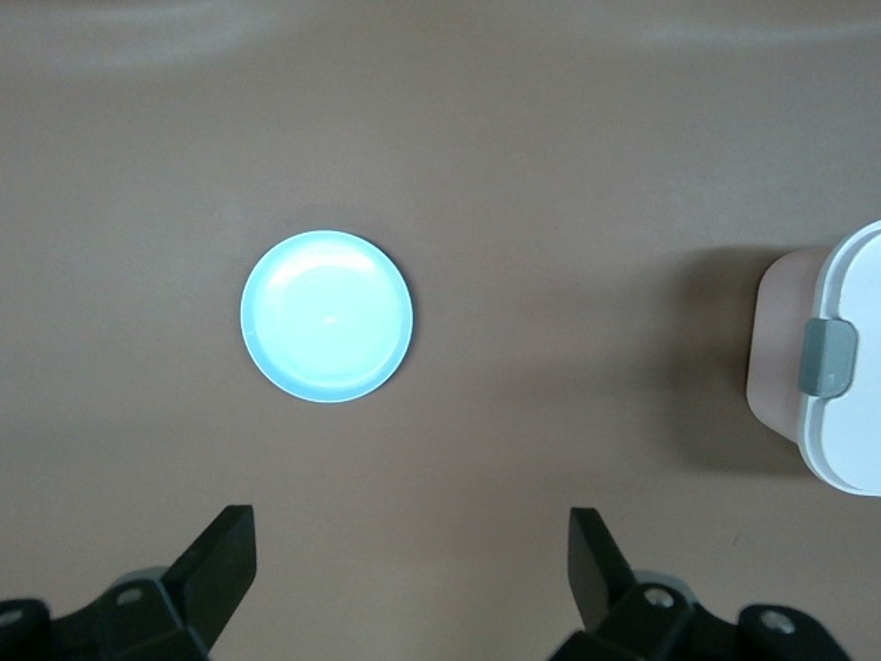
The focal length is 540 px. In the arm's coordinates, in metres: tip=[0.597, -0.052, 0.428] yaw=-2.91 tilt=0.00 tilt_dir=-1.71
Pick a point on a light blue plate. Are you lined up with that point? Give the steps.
Light blue plate: at (325, 299)
Going straight down, the gripper lands at: (435, 359)
Error right in the picture ~ -0.120 m
Error up in the picture ~ 0.068 m
Picture right, in the arm's axes = (cos(yaw), sin(yaw)) = (cos(-2.91), sin(-2.91)) = (-0.973, -0.230)
Picture up, in the arm's axes = (-sin(yaw), cos(yaw)) = (0.230, -0.973)
Move = error right * picture right + error up * picture up = -0.120 * (-0.973, -0.230) + 0.068 * (0.230, -0.973) = (0.132, -0.039) m
Target = tip + move = (0.597, -0.052) + (0.132, -0.039) = (0.729, -0.091) m
Length of the move = sqrt(0.132**2 + (-0.039)**2) = 0.138 m
Lined up (within 0.02 m)? 0.138 >= 0.02, so no
